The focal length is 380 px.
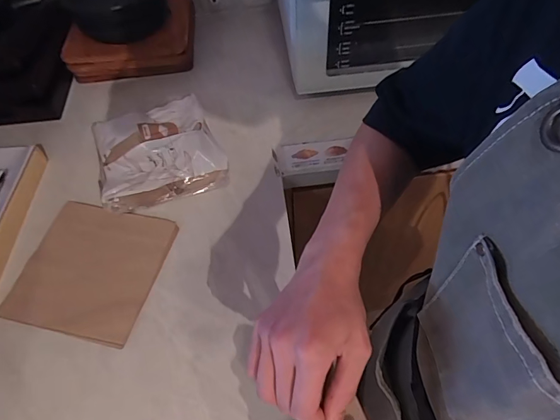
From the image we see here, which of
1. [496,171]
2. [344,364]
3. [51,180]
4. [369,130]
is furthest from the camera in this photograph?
[51,180]

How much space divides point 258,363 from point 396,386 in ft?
0.584

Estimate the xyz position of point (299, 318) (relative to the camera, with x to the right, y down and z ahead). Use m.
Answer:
(0.015, 0.085, 0.300)

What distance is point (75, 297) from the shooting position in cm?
56.4

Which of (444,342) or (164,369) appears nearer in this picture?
(444,342)

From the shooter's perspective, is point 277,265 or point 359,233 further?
point 277,265

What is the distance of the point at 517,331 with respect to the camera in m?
0.216

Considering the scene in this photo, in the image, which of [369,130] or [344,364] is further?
[369,130]

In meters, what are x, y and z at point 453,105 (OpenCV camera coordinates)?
(0.173, -0.104, 0.380)

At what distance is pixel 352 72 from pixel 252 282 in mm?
450

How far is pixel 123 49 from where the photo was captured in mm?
818

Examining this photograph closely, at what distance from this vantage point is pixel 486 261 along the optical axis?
248mm

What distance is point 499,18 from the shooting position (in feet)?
1.073

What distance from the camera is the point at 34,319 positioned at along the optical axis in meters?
0.547

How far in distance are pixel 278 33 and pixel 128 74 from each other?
18.16 inches

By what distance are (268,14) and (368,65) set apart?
42.7 centimetres

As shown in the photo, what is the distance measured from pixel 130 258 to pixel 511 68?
55.2 centimetres

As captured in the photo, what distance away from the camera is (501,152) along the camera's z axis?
0.233 meters

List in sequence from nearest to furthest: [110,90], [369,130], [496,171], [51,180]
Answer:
[496,171]
[369,130]
[51,180]
[110,90]

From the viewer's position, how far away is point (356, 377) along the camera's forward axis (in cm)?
30.3

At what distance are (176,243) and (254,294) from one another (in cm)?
15.2

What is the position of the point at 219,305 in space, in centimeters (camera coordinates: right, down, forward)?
(-8.8, 13.9, 55.7)

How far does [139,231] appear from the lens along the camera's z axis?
2.047 ft
